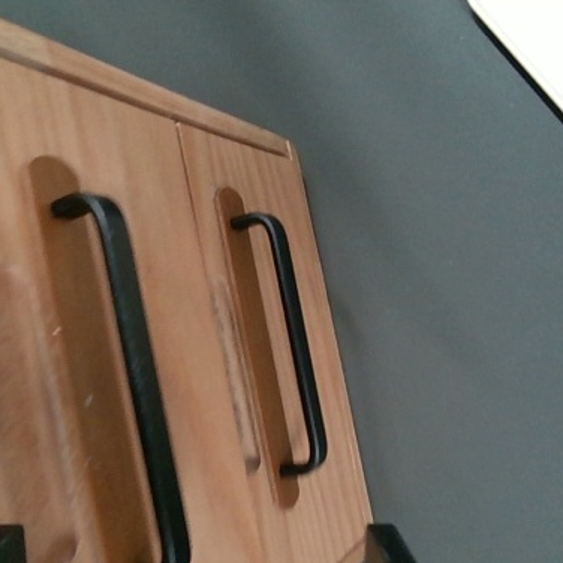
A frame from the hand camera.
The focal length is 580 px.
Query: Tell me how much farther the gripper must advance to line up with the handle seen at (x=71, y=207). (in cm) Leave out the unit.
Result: 8.8
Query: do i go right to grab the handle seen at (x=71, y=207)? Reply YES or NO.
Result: NO
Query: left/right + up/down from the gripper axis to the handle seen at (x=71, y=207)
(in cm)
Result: left by 5.3, up by 9.4
